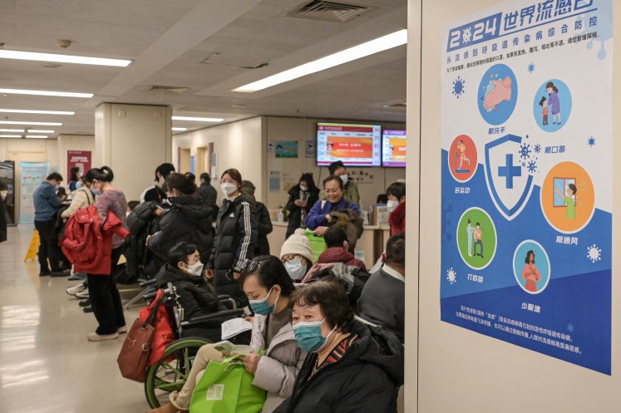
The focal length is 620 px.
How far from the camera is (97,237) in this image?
521 cm

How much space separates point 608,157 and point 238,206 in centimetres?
376

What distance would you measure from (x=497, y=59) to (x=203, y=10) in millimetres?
3032

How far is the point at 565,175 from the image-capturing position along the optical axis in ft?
4.99

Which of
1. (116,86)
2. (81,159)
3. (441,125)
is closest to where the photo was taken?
(441,125)

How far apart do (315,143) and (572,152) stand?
1086 cm

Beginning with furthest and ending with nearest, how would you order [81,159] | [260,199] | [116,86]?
[81,159] > [260,199] > [116,86]

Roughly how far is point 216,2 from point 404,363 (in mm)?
2905

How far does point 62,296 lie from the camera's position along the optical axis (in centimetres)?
737

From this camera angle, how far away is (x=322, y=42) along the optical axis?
17.5ft

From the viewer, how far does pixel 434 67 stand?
1.92 meters

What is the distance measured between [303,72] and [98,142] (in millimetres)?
4675

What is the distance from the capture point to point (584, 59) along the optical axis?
4.83ft

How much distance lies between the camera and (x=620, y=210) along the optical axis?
55.1 inches

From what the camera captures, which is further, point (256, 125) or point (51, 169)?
point (51, 169)

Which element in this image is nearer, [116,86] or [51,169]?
[116,86]

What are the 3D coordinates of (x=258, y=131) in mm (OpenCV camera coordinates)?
(-1007, -1430, 11885)

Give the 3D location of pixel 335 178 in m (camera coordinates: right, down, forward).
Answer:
(0.22, -0.25, 5.51)

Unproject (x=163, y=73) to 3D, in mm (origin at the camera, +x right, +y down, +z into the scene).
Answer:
(-1672, -1509, 7021)

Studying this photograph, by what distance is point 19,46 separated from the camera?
560 cm

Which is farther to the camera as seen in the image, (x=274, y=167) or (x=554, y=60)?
(x=274, y=167)

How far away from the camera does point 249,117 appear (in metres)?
12.2

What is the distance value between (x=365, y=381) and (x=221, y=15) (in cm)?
319
